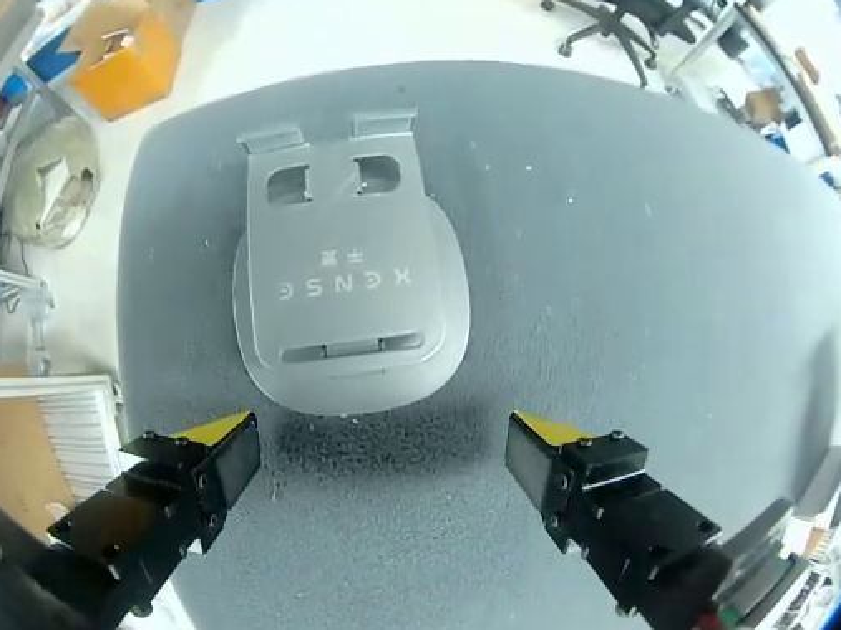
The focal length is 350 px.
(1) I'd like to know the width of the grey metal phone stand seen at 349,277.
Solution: 8.8 cm or so.
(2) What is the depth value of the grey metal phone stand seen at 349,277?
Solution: Estimated at 10.6 cm.
